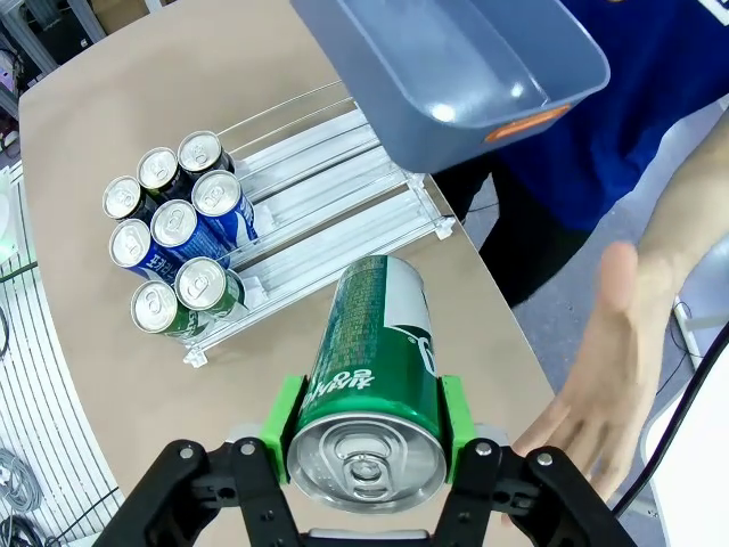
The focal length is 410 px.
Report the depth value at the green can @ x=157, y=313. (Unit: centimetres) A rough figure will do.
Around 36 cm.
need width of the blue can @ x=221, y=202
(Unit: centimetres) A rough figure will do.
Around 5 cm.
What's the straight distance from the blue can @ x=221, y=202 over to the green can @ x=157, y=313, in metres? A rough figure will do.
Around 0.13 m.
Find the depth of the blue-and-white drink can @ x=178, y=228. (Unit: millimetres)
Around 379 mm.
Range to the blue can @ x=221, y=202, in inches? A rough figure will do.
Around 15 in.
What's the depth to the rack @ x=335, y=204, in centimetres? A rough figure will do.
Around 54 cm.
